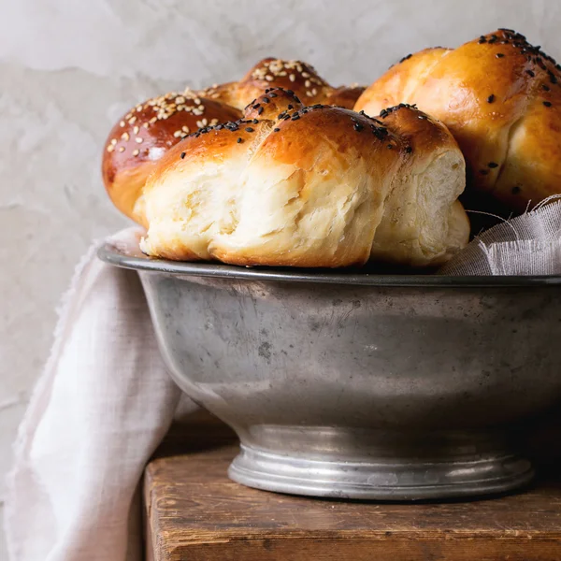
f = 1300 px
Lengthwise, the challah bread located at (309, 189) comes in at around 13.6 centimetres.
Lengthwise, the bowl pedestal base comes in at around 13.6 centimetres.
The camera depth at the challah bread located at (309, 189) is 52.8 centimetres.
Taking depth into account, the challah bread located at (309, 189) and the bowl pedestal base located at (377, 463) are 13.8 centimetres apart.
